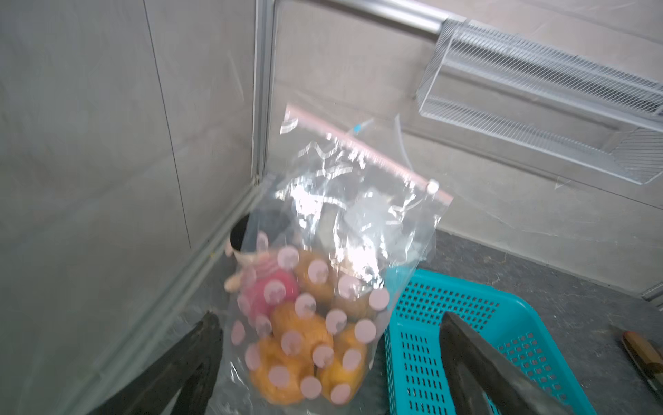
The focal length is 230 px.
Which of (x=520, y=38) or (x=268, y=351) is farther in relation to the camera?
(x=520, y=38)

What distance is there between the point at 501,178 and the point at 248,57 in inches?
25.43

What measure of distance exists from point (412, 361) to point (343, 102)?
50.7cm

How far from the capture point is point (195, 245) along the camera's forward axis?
48.8 centimetres

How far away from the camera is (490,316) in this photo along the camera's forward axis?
40.5 centimetres

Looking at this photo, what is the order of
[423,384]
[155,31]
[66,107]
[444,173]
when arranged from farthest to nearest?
[444,173] → [423,384] → [155,31] → [66,107]

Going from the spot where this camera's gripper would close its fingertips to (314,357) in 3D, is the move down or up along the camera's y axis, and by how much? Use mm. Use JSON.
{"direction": "down", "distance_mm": 127}

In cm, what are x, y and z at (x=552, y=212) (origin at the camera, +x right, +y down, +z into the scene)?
(56.9, 3.4, 59.7)

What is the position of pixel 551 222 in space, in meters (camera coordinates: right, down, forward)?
(0.581, 0.061, 0.612)

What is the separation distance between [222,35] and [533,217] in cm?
81.2

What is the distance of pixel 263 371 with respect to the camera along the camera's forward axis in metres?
0.28

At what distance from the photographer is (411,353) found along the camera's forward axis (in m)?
0.38

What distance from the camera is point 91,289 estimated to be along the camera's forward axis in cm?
29.5

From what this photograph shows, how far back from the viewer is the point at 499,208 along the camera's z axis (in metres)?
0.62

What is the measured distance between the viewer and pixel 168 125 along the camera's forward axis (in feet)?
1.11

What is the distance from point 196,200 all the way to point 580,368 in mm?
793

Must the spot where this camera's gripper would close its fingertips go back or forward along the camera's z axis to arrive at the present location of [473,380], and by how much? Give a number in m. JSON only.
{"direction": "back", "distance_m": 0.020}

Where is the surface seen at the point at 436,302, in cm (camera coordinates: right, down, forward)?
(18.1, 16.6, 39.6)

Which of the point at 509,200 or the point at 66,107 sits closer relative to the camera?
the point at 66,107

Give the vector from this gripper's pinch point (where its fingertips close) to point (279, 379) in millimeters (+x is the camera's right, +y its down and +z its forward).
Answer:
(-61, 151, 180)

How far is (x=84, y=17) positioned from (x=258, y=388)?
412mm

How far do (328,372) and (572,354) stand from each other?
518 millimetres

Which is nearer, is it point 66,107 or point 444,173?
point 66,107

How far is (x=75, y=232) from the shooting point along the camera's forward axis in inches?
10.11

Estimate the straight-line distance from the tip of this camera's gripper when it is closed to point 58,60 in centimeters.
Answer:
30.9

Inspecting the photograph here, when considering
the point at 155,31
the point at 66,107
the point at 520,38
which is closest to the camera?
the point at 66,107

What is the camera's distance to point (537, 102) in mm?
477
